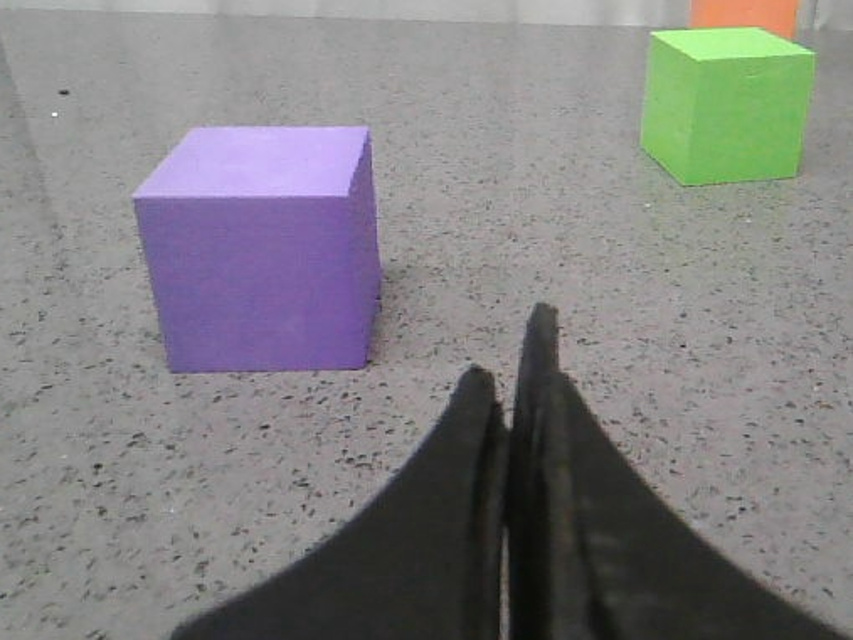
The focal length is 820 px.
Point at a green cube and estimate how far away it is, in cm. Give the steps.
Pixel: (727, 101)
Opposite edges: (645, 106), (808, 106)
Size in pixels = 808 − 645 = 163 px
True size ≈ 8.0 cm
Depth = focal length × true size / size in pixels = 820 × 8.0 / 163 = 40.2 cm
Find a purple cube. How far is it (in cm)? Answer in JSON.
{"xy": [256, 216], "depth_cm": 23.4}
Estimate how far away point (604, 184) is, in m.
0.400
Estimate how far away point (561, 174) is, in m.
0.410
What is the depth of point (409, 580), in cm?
6.7
